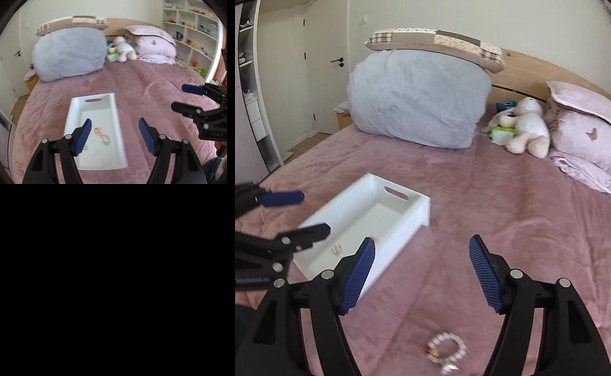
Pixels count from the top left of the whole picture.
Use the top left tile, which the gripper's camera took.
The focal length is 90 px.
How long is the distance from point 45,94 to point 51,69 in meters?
0.18

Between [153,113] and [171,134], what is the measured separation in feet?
0.44

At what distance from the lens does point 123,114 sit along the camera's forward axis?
396mm

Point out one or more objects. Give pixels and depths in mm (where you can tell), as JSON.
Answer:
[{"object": "white tray", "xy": [114, 113], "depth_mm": 294}, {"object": "colourful bead bracelet", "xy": [102, 136]}, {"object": "plush toy", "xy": [124, 49], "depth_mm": 787}]

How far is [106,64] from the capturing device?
0.79m

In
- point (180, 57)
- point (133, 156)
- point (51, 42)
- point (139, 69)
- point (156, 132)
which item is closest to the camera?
point (156, 132)

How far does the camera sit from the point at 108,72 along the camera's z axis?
0.67 metres

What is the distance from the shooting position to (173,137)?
0.930ft

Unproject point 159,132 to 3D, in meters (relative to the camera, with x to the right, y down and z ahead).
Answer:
(0.191, 0.145, 0.310)

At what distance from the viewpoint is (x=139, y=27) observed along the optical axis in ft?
2.22

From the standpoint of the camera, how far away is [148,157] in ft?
0.83

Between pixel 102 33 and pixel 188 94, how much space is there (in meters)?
0.84

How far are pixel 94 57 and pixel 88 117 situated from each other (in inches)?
15.65

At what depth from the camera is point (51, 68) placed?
461 mm

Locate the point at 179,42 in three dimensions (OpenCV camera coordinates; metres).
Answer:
(1.033, -0.870, 0.869)

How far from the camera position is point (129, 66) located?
693mm

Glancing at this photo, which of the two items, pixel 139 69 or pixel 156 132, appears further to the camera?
pixel 139 69

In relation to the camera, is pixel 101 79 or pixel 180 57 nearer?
pixel 101 79
